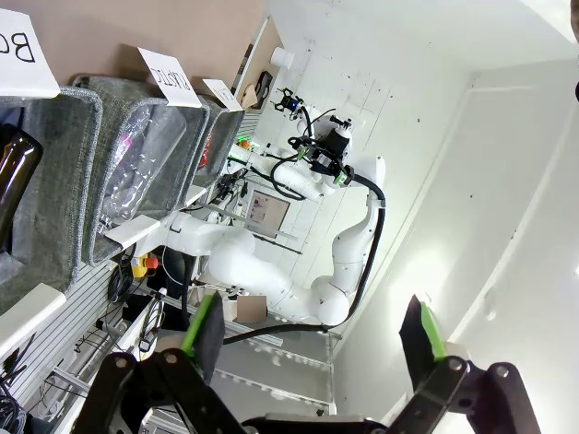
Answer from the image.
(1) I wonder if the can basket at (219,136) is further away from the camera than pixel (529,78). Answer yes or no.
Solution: No
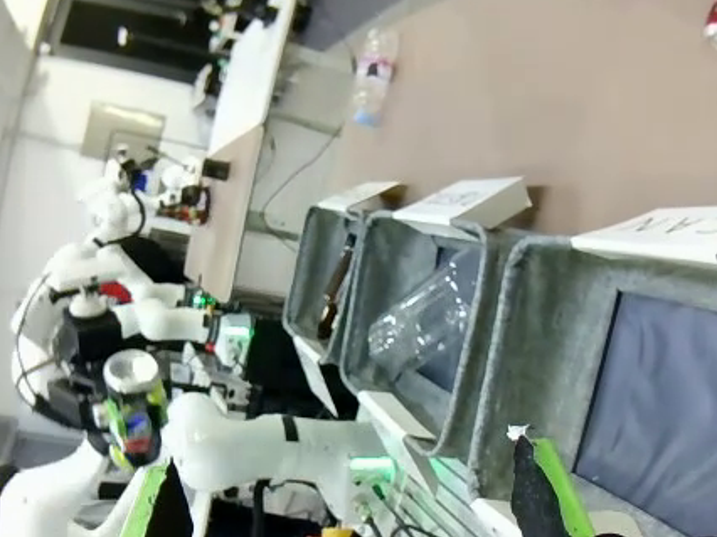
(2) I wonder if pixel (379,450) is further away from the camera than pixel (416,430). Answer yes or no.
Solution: Yes
